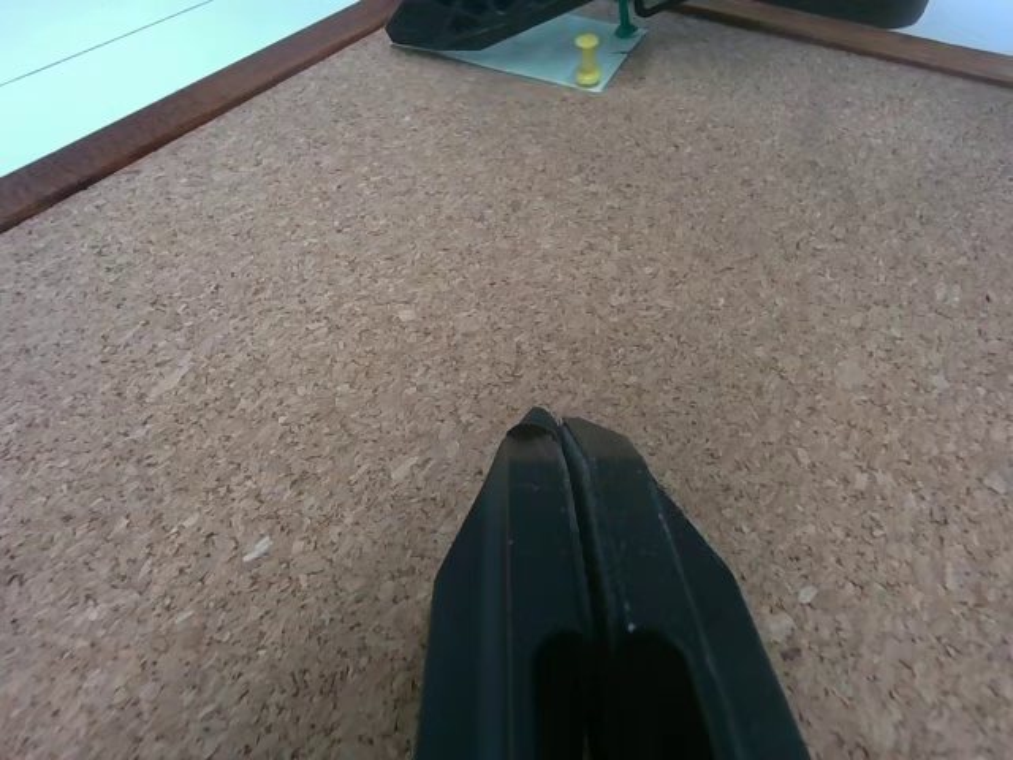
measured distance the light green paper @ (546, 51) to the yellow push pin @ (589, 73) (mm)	23
